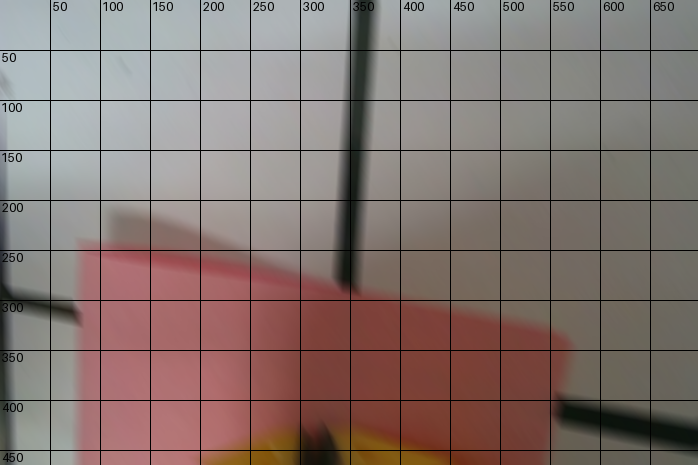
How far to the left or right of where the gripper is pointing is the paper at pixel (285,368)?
Left 0.6 centimetres
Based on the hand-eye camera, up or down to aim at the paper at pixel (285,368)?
Up
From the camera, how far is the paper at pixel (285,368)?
8.8 centimetres
